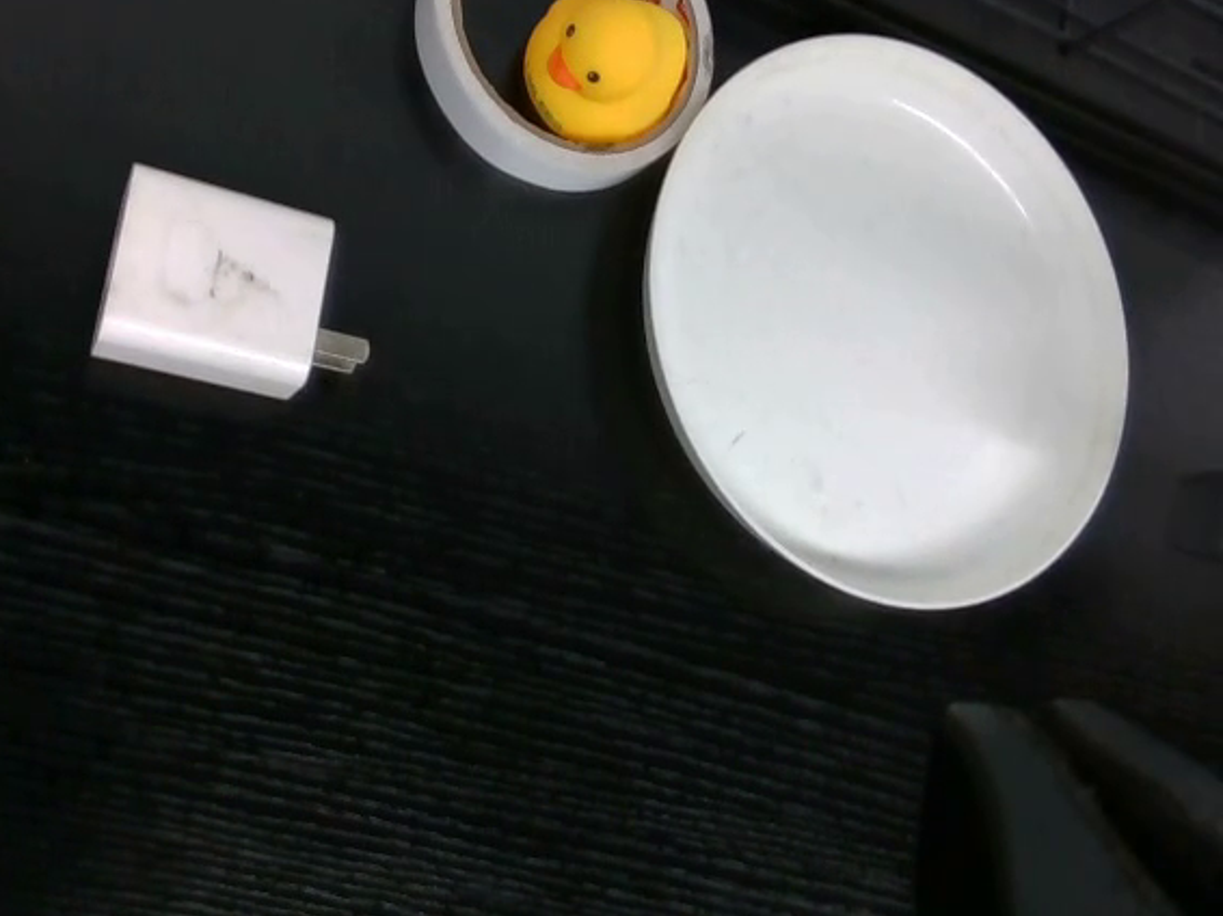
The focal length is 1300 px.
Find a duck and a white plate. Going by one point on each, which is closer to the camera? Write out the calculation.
Duck: at (606, 55), depth ≈ 39.4 cm
White plate: at (889, 335), depth ≈ 45.9 cm
Compare the depths: 39.4 < 45.9
Closer: duck
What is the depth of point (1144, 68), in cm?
51.7
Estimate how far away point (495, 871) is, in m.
0.369
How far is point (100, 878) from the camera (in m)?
0.329
